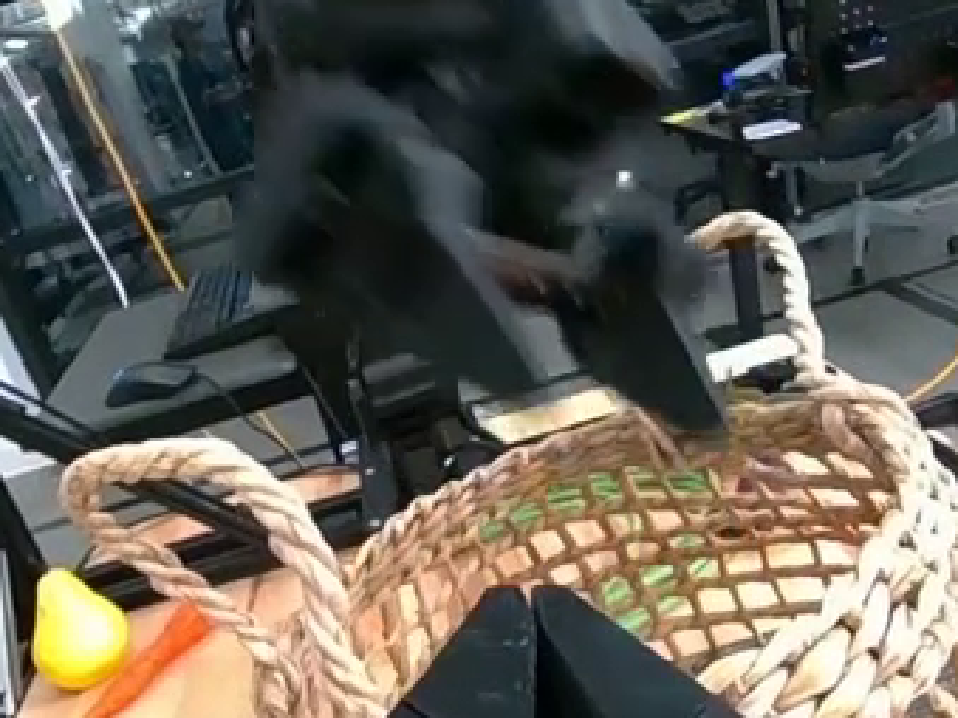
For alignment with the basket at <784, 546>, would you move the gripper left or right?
right
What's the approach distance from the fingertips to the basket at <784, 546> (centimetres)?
32.2 cm
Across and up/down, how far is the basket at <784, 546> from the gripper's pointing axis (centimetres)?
15.5 cm right, 14.5 cm down
